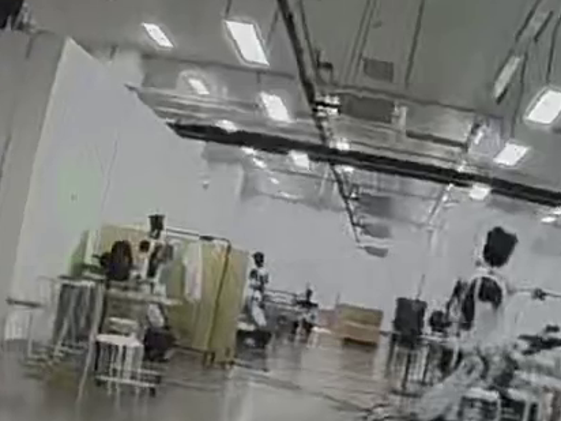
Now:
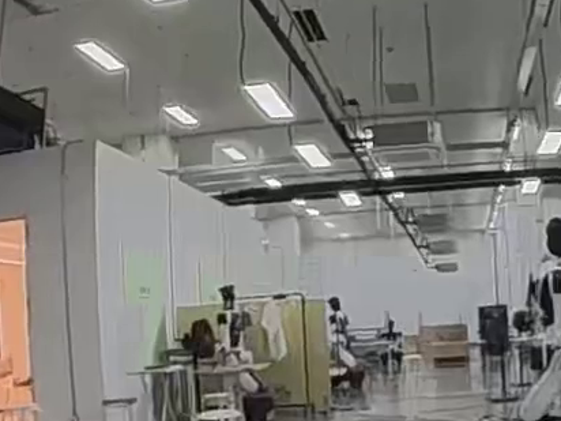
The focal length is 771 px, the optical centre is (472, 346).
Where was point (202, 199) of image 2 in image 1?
[156, 123]
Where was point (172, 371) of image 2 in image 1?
[83, 286]
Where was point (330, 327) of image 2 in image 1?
[248, 281]
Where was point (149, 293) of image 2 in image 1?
[79, 203]
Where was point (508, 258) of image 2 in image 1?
[440, 256]
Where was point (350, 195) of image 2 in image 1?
[301, 156]
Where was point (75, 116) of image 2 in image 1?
[53, 7]
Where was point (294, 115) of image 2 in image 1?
[268, 63]
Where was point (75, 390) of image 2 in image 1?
out of view
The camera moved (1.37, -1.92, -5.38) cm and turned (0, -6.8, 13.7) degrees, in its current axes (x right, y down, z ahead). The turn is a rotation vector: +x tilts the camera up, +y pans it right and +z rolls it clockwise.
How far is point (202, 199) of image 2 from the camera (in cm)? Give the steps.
Same point in image 1: (156, 123)
Lens distortion: too large to triangulate
Depth ≈ 762.9 cm
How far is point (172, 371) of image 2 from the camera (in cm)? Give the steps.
Same point in image 1: (83, 286)
Lens distortion: too large to triangulate
Depth ≈ 643.5 cm
